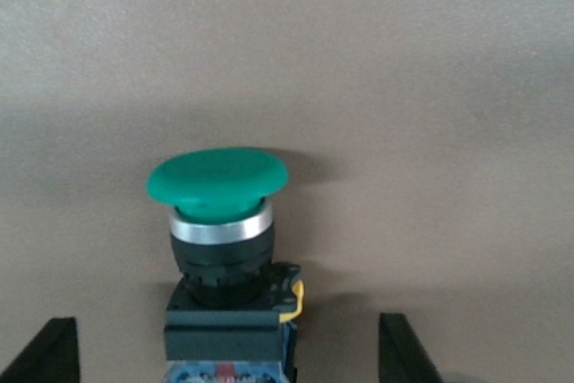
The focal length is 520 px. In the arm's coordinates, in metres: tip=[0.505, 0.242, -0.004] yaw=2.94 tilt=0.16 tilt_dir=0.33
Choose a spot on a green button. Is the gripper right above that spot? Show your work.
Green button: at (221, 273)
Spot straight below the gripper: (231, 327)
Gap right in the image: about 0.003 m
Gap up in the image: about 0.027 m
Image right, in the arm's axes = (cos(yaw), sin(yaw)) = (cos(2.94), sin(2.94)) = (-0.980, 0.200)
Image up, in the arm's axes = (-sin(yaw), cos(yaw)) = (-0.200, -0.980)
Move = gap right * image right + gap up * image up = 0.003 * (-0.980, 0.200) + 0.027 * (-0.200, -0.980) = (-0.008, -0.026) m
New position = tip + move = (0.505, 0.242) + (-0.008, -0.026) = (0.497, 0.216) m
Length of the move = sqrt((-0.008)^2 + (-0.026)^2) = 0.027 m
Lined up (within 0.02 m)? 0.027 >= 0.02, so no
